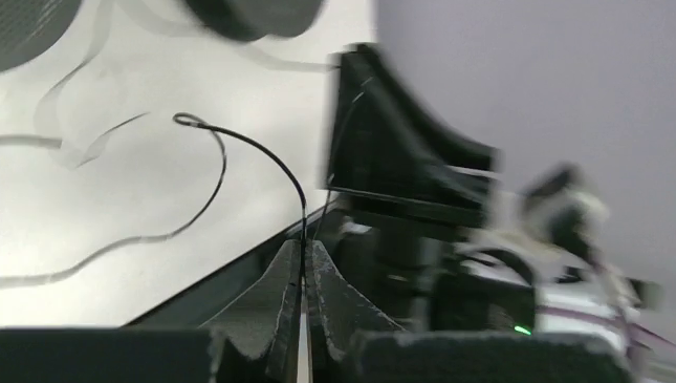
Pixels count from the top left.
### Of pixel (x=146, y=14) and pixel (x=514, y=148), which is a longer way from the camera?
pixel (x=514, y=148)

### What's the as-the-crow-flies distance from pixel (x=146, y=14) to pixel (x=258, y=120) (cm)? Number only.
19

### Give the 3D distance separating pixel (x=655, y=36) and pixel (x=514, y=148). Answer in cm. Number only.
24

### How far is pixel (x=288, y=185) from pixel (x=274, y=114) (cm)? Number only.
10

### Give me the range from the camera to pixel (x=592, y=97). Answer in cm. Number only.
69

